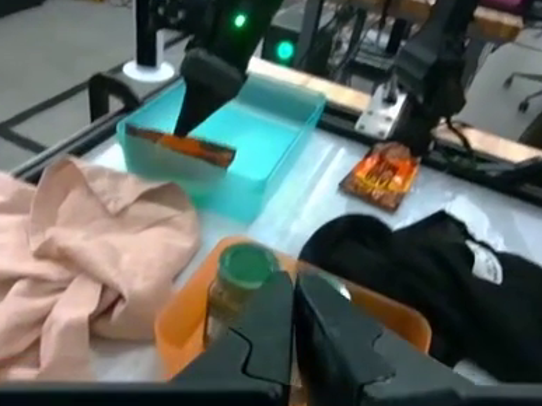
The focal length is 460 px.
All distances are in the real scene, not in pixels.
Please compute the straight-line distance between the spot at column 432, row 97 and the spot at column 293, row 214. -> 0.25 meters
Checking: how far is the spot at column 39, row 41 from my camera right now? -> 2.83 meters
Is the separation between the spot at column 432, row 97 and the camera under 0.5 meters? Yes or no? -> No
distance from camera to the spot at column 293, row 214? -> 0.55 meters
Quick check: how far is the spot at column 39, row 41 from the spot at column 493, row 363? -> 3.16 meters
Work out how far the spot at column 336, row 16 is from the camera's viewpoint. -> 2.02 meters
